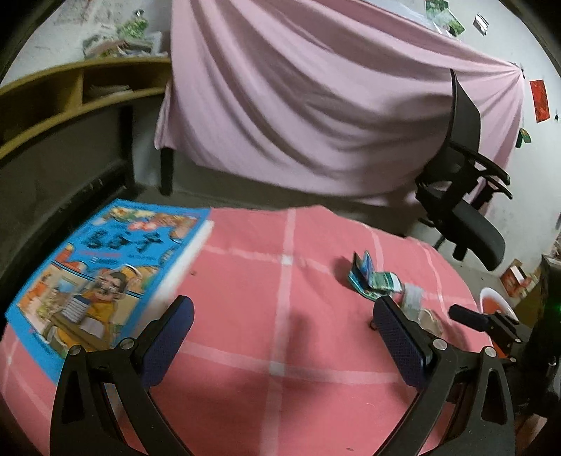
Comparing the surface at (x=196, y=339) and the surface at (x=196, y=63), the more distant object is the surface at (x=196, y=63).
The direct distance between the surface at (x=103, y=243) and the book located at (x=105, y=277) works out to 47 mm.
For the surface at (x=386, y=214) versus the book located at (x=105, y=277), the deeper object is the surface at (x=386, y=214).
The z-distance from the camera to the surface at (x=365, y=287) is 189 mm.
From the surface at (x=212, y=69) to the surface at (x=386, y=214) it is 1098 mm.
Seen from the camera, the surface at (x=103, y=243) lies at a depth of 145 mm.
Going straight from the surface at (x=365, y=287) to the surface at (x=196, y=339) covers 151 mm.
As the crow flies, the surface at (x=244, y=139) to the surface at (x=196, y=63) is 393 mm.
